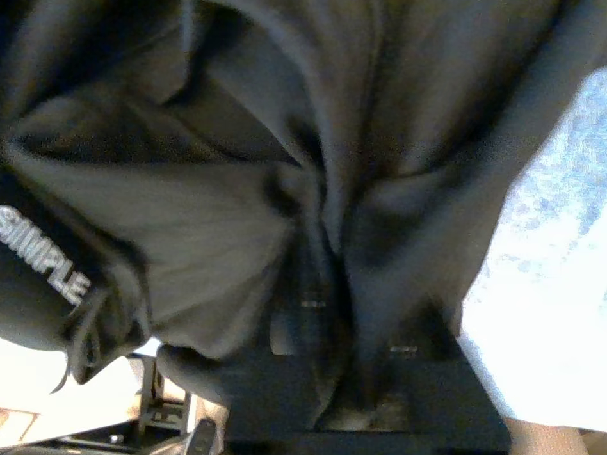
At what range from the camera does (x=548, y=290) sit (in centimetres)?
19.9

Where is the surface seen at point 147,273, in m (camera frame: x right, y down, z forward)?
(-0.059, 0.017, 0.156)

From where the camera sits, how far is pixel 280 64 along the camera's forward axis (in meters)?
0.119

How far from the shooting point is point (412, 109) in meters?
0.118

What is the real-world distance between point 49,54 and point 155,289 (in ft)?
0.282

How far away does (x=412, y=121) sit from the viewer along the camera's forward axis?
11.9 centimetres

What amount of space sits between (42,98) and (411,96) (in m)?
0.113

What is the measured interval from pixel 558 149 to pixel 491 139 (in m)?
0.059

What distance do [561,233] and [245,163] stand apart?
0.140m

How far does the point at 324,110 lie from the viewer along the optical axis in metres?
0.116

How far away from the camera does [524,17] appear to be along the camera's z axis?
110 millimetres

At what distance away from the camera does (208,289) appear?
15.7cm

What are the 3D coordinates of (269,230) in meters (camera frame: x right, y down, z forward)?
(-0.012, 0.001, 0.143)

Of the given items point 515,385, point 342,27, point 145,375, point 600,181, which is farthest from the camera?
point 145,375

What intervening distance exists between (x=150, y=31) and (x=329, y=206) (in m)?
0.075

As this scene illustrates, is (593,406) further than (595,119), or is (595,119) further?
(593,406)

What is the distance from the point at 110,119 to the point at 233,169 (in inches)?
1.68

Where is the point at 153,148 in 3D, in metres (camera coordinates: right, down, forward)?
(-0.050, -0.026, 0.137)

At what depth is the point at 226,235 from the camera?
0.147 m

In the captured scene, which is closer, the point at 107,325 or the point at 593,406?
the point at 107,325

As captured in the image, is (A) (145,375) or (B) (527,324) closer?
(B) (527,324)

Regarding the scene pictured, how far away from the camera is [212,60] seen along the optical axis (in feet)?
0.409

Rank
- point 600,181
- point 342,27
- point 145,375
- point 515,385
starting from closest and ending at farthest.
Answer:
1. point 342,27
2. point 600,181
3. point 515,385
4. point 145,375
